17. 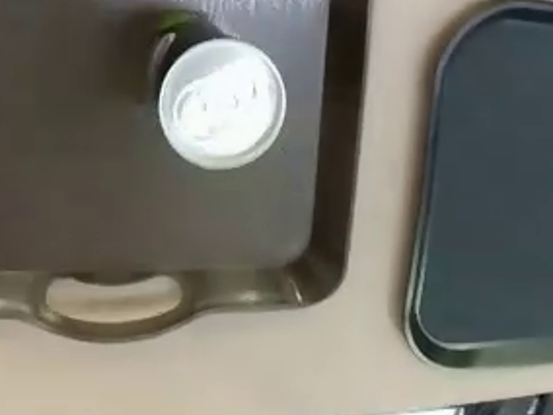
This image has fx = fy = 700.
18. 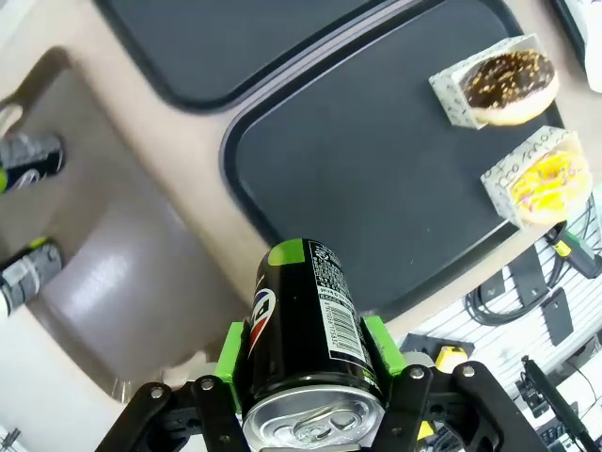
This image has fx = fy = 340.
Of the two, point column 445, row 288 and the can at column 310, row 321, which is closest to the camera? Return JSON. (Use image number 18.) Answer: {"answer": "can at column 310, row 321"}
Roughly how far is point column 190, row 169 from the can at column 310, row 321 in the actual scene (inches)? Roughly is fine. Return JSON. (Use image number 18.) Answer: {"answer_in": 10}
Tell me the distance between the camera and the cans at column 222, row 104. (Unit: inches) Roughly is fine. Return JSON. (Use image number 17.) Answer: {"answer_in": 11}
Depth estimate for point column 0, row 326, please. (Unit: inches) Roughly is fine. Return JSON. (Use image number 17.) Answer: {"answer_in": 17}
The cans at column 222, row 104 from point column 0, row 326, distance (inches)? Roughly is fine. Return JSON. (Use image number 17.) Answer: {"answer_in": 10}
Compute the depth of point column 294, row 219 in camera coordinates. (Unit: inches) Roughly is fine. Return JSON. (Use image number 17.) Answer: {"answer_in": 17}
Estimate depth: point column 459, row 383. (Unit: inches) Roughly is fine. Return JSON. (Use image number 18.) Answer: {"answer_in": 4}
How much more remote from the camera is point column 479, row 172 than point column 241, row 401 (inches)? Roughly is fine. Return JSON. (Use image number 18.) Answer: {"answer_in": 9}
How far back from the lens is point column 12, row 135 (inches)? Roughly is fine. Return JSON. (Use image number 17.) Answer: {"answer_in": 15}
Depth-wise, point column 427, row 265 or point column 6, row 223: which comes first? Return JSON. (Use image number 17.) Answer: {"answer": "point column 6, row 223"}
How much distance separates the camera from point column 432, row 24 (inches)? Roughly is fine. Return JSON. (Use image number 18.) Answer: {"answer_in": 10}
